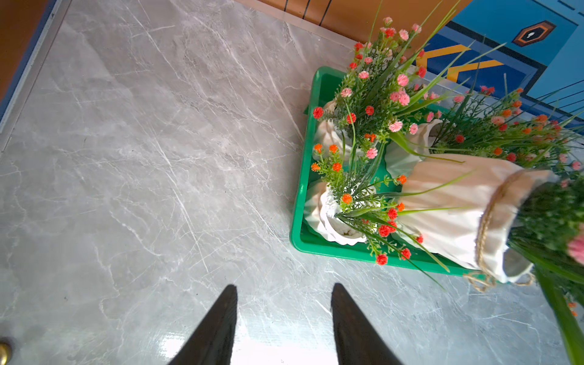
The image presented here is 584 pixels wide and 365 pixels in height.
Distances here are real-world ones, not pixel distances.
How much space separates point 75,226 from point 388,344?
18.61 inches

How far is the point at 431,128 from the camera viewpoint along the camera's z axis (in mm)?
301

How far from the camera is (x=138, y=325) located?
0.257m

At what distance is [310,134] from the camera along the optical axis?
10.99 inches

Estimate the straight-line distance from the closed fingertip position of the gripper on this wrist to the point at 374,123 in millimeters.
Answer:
183

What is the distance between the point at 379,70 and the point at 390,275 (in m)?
0.300

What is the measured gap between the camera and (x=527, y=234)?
0.543 ft

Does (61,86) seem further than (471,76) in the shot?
No

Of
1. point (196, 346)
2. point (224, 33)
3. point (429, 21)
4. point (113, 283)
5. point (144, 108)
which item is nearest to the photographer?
point (196, 346)

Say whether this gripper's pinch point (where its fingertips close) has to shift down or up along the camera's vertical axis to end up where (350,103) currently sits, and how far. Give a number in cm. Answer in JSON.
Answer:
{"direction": "up", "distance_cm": 12.6}

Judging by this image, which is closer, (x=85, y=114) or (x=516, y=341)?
(x=85, y=114)

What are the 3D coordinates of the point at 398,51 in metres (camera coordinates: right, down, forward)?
(0.115, -0.122, 0.209)

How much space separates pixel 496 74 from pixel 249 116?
0.525m

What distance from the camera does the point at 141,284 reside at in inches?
10.37

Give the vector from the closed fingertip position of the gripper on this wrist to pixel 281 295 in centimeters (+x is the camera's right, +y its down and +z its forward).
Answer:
(-0.7, 10.8, 20.5)

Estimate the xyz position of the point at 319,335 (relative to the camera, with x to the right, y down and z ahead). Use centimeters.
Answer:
(4.9, 21.6, 30.4)

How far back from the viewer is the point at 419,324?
343 millimetres

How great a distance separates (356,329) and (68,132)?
38.4 centimetres

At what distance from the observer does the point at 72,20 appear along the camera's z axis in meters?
0.290

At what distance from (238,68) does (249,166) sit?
0.505ft

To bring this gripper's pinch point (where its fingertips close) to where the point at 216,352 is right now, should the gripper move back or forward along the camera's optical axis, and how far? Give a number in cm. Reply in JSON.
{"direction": "back", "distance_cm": 3.5}

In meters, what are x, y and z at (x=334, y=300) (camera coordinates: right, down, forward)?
(0.022, 0.053, 0.095)

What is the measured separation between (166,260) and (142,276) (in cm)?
3.1

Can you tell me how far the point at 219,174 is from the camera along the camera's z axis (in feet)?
1.000

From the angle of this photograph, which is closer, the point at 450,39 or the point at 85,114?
the point at 85,114

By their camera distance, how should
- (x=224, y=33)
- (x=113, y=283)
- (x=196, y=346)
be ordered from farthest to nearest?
(x=224, y=33), (x=113, y=283), (x=196, y=346)

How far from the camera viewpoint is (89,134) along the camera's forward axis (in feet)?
0.900
